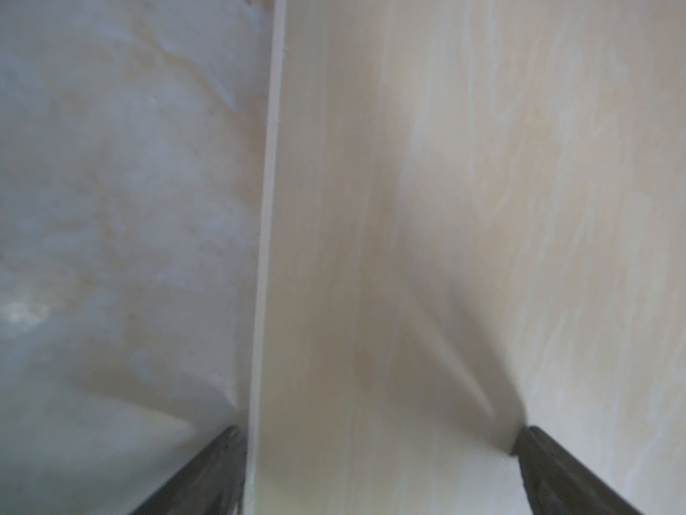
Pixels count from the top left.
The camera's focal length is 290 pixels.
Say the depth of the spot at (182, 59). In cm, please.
8.0 cm.
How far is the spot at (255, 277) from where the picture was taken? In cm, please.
9.2 cm.
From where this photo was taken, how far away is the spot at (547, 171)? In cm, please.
8.2 cm.
